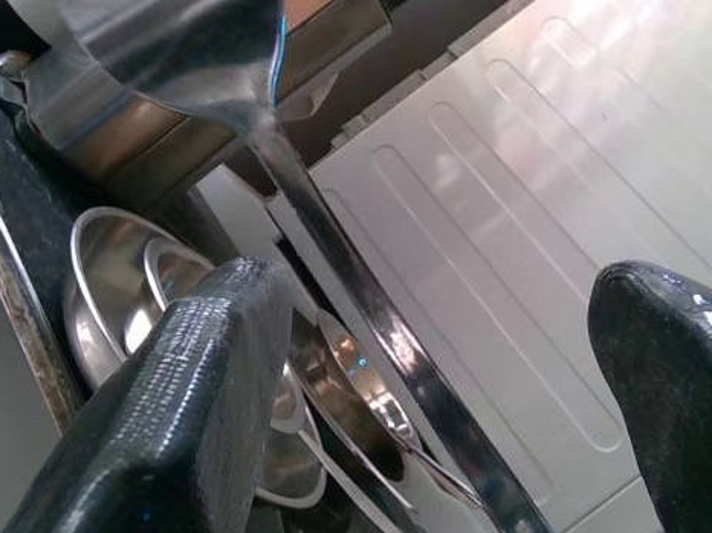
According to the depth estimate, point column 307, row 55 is 0.43 meters from the camera.
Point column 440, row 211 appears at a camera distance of 0.68 meters.
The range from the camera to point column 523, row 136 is 0.68 meters.
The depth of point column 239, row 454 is 0.08 meters.
